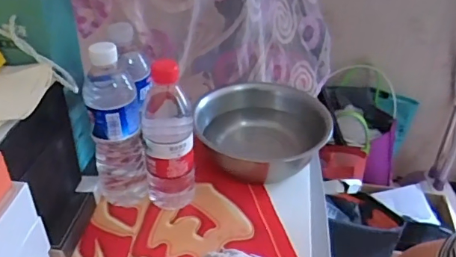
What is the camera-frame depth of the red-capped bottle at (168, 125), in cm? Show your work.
Opposite edges: (163, 58), (172, 210)
True size across the view ≈ 19.5 cm
Apparent size = sqrt((172 - 163)^2 + (210 - 58)^2) = 152 px
Focal length ≈ 450 px
Distance = focal length * true size / apparent size = 450 * 19.5 / 152 = 57.7 cm
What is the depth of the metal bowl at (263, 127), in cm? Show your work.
Opposite edges: (194, 130), (333, 130)
True size across the view ≈ 21.4 cm
Apparent size = 333 - 194 = 139 px
Distance = focal length * true size / apparent size = 450 * 21.4 / 139 = 69.3 cm
